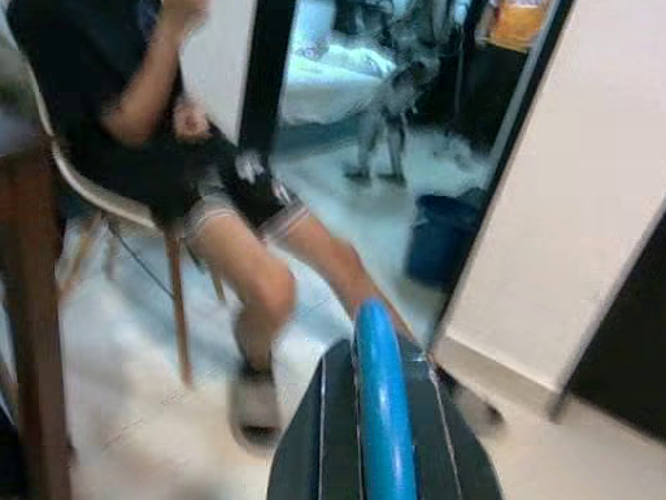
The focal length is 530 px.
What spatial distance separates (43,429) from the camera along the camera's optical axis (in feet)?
2.41

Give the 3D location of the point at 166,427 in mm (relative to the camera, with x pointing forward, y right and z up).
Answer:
(1130, -355, -380)

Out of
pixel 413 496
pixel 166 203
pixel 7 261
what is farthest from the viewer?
pixel 166 203

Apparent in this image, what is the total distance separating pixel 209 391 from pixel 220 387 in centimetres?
2.9

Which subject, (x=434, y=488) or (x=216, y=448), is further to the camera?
(x=216, y=448)

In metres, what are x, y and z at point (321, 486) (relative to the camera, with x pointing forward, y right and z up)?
(0.074, -0.002, -0.033)

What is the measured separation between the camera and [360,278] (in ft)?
4.02

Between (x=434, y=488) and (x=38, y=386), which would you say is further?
(x=38, y=386)

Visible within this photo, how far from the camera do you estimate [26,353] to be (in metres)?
0.67

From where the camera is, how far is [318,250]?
1.19m

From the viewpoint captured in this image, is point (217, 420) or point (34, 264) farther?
point (217, 420)

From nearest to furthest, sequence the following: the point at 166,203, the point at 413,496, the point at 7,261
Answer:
the point at 413,496, the point at 7,261, the point at 166,203

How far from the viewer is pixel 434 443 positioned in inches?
3.05

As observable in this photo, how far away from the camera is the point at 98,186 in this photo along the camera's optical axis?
41.65 inches

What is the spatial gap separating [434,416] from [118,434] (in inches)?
45.60

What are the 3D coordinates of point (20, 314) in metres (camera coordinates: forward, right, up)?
(0.630, -0.372, -0.077)

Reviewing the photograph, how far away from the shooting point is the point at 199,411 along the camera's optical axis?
3.907 feet

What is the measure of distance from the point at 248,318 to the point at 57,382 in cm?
32.0

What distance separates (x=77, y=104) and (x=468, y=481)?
1.10 m

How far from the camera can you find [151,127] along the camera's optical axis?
1.05 meters

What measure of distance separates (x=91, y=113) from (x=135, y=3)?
23.8cm

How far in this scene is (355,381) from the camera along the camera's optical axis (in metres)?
0.09
